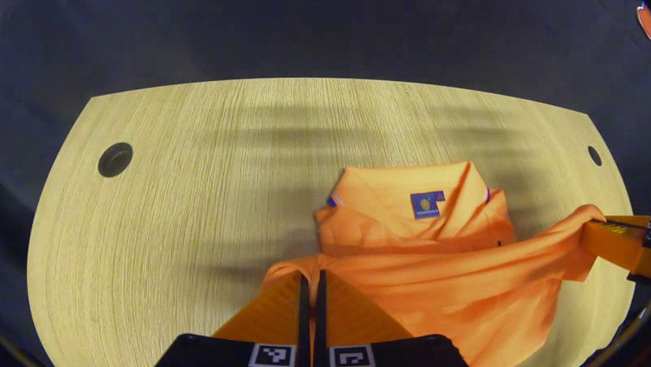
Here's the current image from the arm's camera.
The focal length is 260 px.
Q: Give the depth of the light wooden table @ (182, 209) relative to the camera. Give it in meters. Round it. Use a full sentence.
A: From where the picture was taken, the light wooden table @ (182, 209) is about 0.24 meters away.
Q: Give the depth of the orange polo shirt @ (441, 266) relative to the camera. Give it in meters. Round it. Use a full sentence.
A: From where the picture was taken, the orange polo shirt @ (441, 266) is about 0.20 meters away.
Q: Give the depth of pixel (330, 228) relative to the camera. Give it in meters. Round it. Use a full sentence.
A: From where the picture was taken, pixel (330, 228) is about 0.24 meters away.
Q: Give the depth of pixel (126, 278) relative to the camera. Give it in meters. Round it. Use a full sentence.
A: From where the picture was taken, pixel (126, 278) is about 0.19 meters away.
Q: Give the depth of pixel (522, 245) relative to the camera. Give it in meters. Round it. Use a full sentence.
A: From where the picture was taken, pixel (522, 245) is about 0.20 meters away.
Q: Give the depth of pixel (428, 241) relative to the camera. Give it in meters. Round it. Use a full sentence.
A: From where the picture was taken, pixel (428, 241) is about 0.24 meters away.
